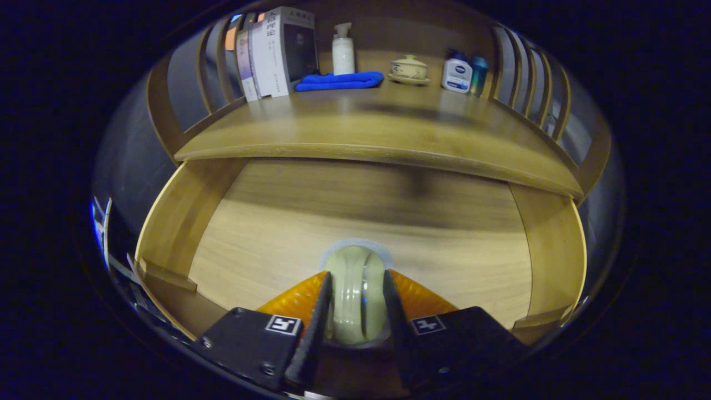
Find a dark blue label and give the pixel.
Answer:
(456,73)

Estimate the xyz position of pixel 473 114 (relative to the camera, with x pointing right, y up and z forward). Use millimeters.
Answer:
(146, 132, 166)

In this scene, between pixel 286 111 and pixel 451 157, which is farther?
pixel 286 111

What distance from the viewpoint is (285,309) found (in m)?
0.074

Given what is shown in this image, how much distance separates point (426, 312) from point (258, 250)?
0.195m

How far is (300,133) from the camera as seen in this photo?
11.8 cm

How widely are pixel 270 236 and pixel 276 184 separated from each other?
0.334 feet

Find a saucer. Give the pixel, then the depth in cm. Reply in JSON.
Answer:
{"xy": [410, 81], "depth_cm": 24.9}

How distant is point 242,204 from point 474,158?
0.969 ft

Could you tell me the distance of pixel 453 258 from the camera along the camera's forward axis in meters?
0.170

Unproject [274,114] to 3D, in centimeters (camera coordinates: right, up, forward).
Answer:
(-9.6, 11.3, 15.9)

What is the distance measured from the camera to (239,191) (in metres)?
0.252

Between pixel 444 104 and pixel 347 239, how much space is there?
234 millimetres

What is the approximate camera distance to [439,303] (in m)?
0.078

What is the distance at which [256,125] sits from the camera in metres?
0.143

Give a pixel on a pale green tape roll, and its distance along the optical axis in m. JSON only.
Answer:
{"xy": [355, 295], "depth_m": 0.106}

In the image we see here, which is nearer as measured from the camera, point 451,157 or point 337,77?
point 451,157

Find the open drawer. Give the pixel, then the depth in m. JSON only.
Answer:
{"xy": [361, 228], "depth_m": 0.204}

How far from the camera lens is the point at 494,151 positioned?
0.104m

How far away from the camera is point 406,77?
0.243m

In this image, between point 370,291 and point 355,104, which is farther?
point 355,104
